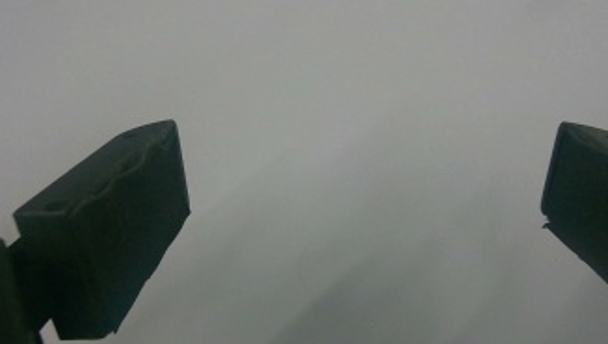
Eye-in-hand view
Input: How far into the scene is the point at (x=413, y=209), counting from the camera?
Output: 5.5 in
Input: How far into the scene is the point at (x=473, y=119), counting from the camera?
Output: 6.2 in
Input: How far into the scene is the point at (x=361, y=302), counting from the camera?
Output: 4.9 in
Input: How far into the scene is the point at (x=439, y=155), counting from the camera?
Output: 5.9 in
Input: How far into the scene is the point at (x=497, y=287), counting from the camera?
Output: 4.7 in
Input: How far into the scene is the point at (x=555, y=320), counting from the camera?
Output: 4.3 in
